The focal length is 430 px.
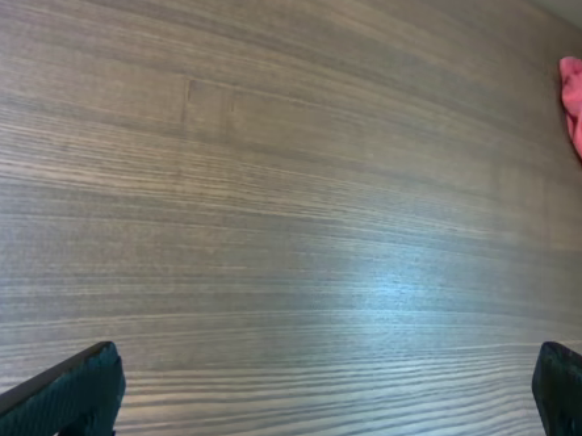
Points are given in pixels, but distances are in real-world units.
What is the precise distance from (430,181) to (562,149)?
11.44 inches

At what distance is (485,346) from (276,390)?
0.249 metres

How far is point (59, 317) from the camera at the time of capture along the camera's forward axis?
28.1 centimetres

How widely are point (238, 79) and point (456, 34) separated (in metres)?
0.316

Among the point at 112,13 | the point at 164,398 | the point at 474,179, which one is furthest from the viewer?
the point at 474,179

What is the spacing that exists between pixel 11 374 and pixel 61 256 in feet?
0.238

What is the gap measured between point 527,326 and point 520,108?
0.292 metres

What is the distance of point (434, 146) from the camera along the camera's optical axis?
18.25 inches

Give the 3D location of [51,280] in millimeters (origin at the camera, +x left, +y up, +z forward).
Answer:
(149, -39, 283)

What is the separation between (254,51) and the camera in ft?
1.242

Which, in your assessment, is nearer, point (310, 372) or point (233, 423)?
point (233, 423)

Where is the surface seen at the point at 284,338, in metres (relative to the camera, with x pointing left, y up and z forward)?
(0.004, -0.096, 0.345)

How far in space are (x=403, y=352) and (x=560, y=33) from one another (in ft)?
1.953

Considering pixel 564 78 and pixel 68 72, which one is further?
pixel 564 78

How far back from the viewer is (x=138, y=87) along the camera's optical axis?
328 millimetres

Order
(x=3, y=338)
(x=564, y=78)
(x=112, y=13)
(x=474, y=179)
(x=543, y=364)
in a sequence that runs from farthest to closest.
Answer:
(x=564, y=78), (x=474, y=179), (x=112, y=13), (x=3, y=338), (x=543, y=364)

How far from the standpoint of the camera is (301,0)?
412mm

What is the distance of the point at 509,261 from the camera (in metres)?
0.488

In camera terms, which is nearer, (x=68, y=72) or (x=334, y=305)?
(x=68, y=72)

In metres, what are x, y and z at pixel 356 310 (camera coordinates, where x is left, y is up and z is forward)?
(-0.060, -0.083, 0.380)

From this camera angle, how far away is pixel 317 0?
422 mm

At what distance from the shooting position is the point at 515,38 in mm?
579

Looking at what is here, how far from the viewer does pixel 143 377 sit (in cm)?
29.5
